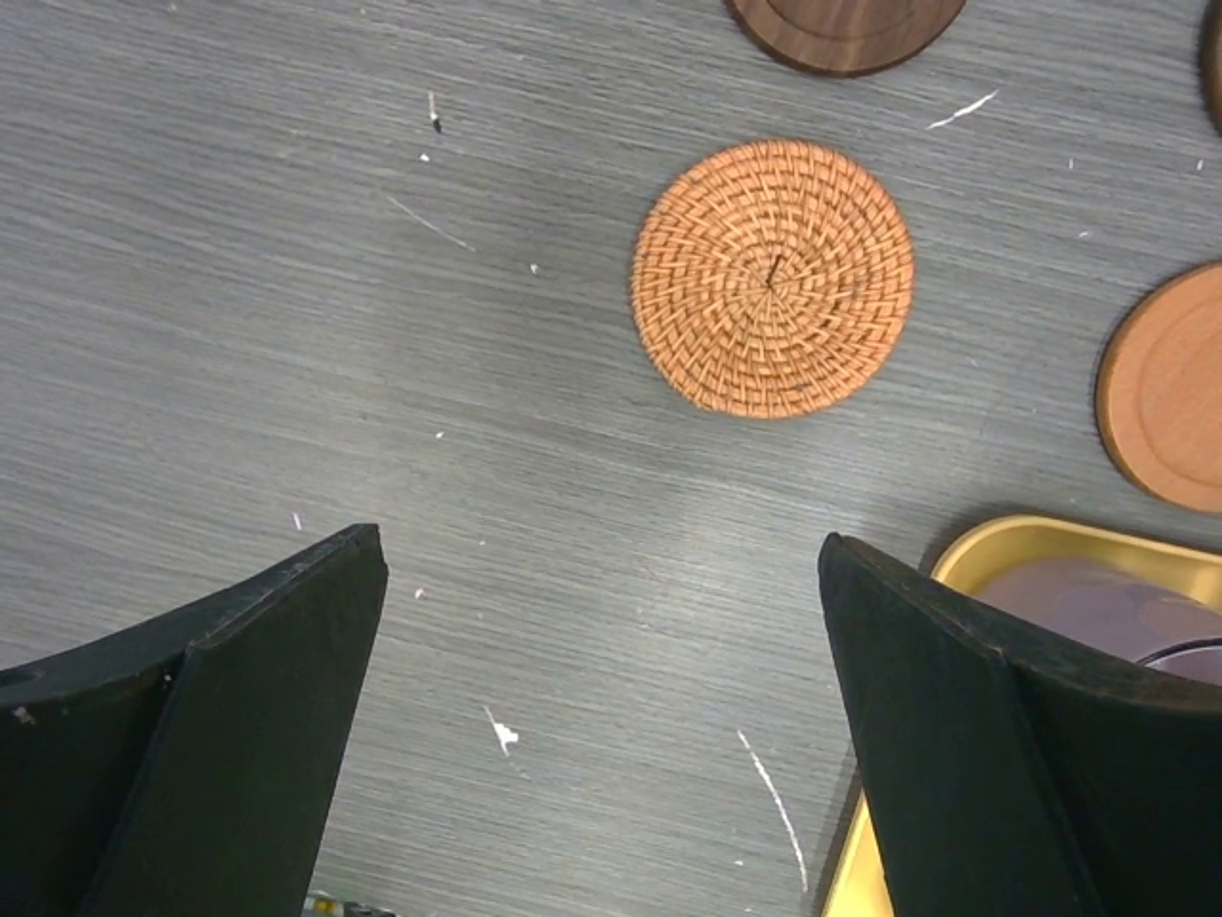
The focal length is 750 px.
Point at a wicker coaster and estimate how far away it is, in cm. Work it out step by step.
Position in the image: (774, 256)
Opposite edges: (632, 279), (911, 279)
Span in the image = 911 - 632 = 279 px
True span ≈ 9.8 cm
Depth = focal length × true span / span in the image = 750 × 9.8 / 279 = 26.3 cm
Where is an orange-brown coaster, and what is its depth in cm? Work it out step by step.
Position in the image: (1159, 377)
Opposite edges: (1158, 291), (1158, 495)
Span in the image = 495 - 291 = 204 px
True span ≈ 7.3 cm
Depth = focal length × true span / span in the image = 750 × 7.3 / 204 = 26.8 cm
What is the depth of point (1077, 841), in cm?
6.9
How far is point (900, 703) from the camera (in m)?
0.109
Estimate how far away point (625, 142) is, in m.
0.265
